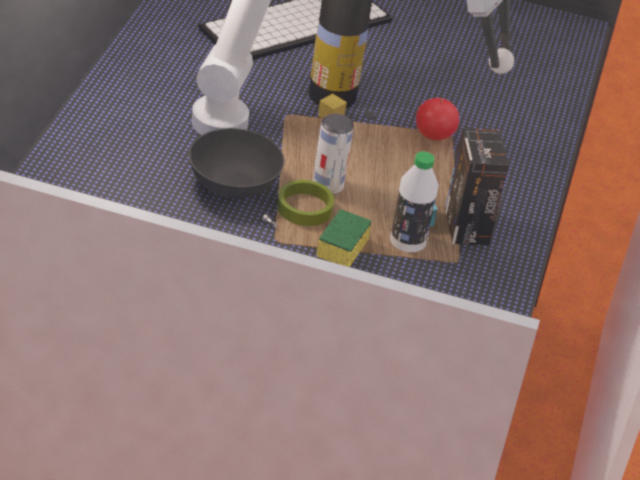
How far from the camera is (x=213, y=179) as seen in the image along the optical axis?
2.645 metres

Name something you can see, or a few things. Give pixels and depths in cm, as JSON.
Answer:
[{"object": "can", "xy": [333, 151], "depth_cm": 259.3}]

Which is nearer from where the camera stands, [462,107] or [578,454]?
[462,107]

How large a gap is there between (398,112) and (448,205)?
0.295 meters

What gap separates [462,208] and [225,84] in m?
0.454

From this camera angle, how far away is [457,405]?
224.8cm

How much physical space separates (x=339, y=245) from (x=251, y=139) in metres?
0.291

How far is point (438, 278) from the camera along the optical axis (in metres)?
2.529

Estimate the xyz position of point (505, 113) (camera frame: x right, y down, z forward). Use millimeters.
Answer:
(337, -230, 2904)

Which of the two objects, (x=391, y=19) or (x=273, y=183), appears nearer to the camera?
(x=273, y=183)

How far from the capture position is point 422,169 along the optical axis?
2.479 metres

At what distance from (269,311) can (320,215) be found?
14.79 inches

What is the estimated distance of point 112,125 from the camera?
2733 mm

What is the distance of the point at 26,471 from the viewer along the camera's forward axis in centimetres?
260.0

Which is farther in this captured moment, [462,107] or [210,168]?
[462,107]

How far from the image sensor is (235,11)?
2593 mm

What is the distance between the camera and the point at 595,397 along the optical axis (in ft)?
10.510

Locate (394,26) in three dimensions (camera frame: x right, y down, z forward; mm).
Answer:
(144, -412, 3085)
